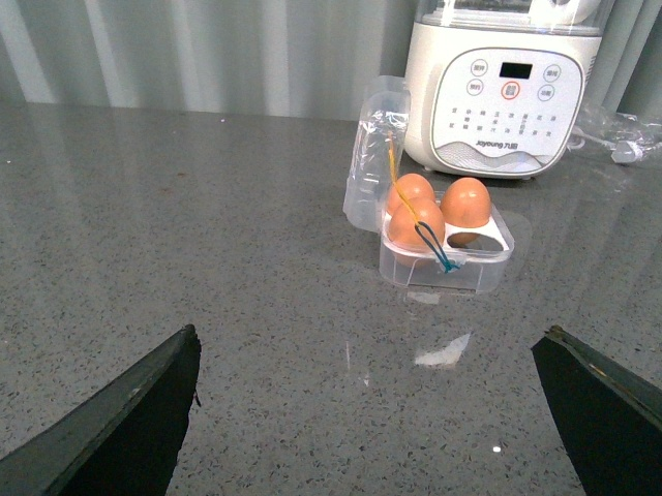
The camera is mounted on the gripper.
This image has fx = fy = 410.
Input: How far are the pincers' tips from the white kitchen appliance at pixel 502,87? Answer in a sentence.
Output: The gap from the gripper tips to the white kitchen appliance at pixel 502,87 is around 16.6 in.
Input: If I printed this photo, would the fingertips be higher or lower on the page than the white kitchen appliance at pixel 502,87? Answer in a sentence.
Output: In the photo, the fingertips appear lower than the white kitchen appliance at pixel 502,87.
